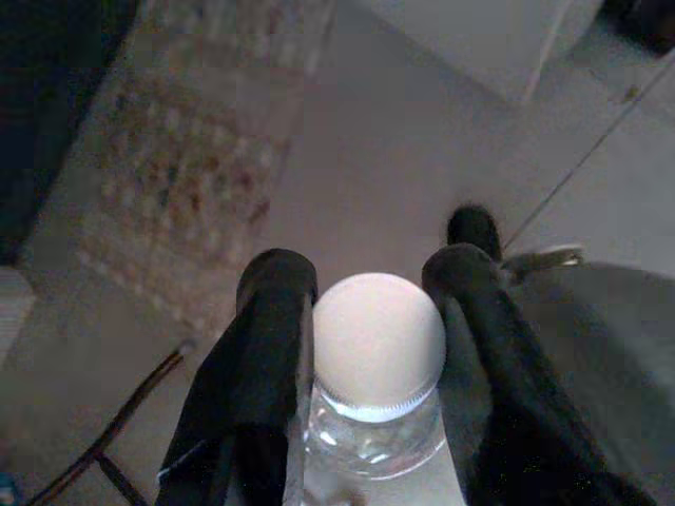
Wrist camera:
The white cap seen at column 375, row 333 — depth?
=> approx. 8.2cm
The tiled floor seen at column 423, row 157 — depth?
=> approx. 60.8cm
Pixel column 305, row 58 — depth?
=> approx. 66.5cm
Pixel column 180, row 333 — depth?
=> approx. 79.3cm
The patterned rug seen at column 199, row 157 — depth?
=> approx. 75.0cm
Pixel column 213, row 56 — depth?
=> approx. 72.8cm
